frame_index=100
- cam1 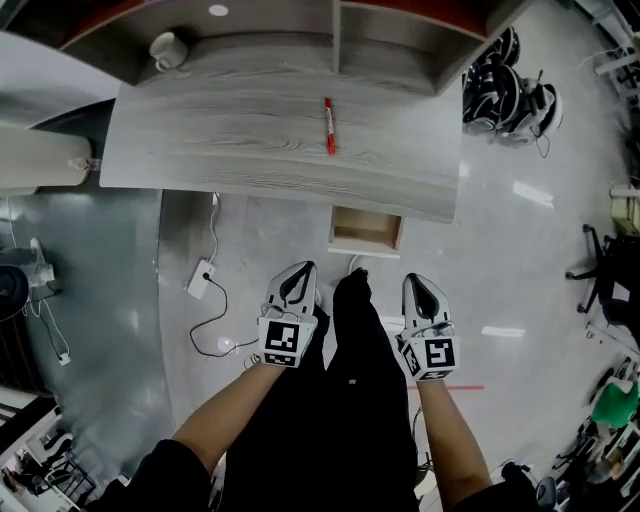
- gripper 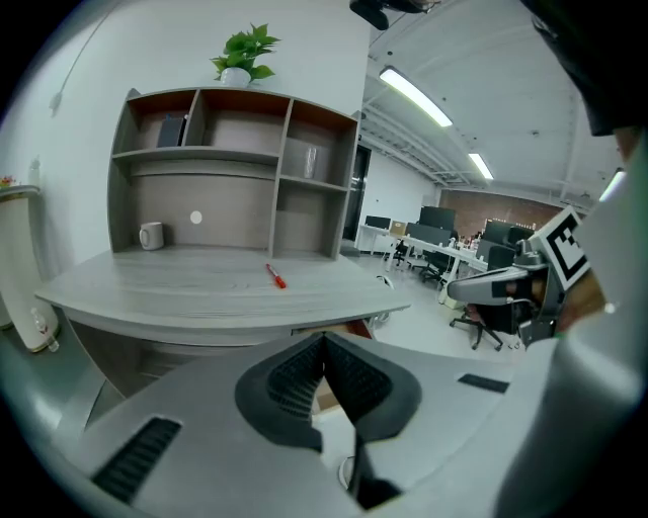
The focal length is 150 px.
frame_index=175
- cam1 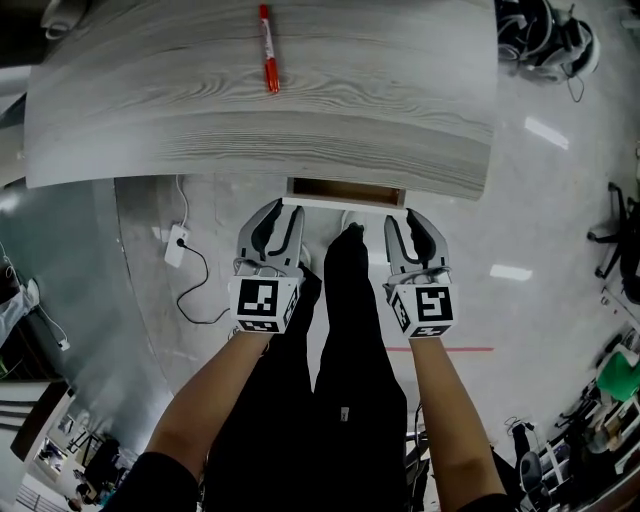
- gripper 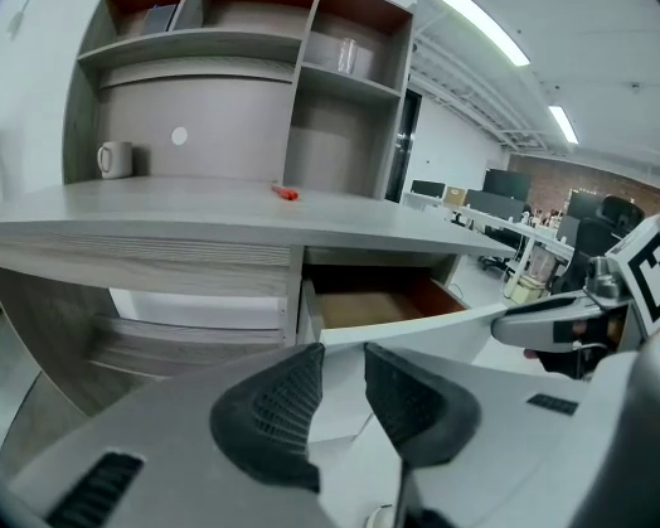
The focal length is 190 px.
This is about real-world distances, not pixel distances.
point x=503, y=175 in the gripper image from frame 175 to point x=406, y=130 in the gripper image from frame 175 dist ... 79.0 inches.
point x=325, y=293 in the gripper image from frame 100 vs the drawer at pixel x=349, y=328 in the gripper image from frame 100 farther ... The drawer at pixel x=349, y=328 in the gripper image from frame 100.
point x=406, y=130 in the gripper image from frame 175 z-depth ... 111.4 inches.
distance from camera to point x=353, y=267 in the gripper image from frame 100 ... 21.3 inches.
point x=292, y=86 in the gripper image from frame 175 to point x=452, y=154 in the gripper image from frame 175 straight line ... 167.3 inches.
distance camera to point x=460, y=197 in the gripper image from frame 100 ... 144.9 inches.
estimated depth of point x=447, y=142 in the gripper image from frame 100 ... 82.4 inches.
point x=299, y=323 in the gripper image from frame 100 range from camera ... 9.1 inches.
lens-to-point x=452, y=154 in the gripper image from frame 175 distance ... 121.2 inches.
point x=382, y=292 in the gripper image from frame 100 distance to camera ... 14.9 inches.
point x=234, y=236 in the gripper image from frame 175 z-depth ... 4.2 inches.
